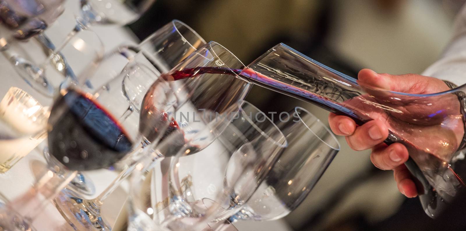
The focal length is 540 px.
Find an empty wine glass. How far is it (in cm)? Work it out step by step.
Position in the image: (292, 168)
Opposite edges: (260, 219), (321, 122)
Size in pixels = √((321 − 260)² + (219 − 122)²) = 115 px
Physical size ≈ 10.5 cm
Depth = focal length × physical size ÷ size in pixels = 540 × 10.5 ÷ 115 = 49.3 cm
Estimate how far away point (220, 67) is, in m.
0.429
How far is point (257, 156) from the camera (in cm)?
46.6
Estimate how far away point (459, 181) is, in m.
0.532
